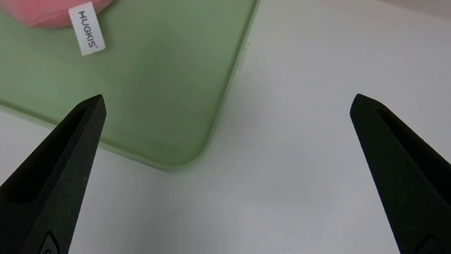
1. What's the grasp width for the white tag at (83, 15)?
2.1 cm
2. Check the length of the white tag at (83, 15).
4.0 cm
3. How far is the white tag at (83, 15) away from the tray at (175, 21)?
8.8 cm
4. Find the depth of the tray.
31.4 cm
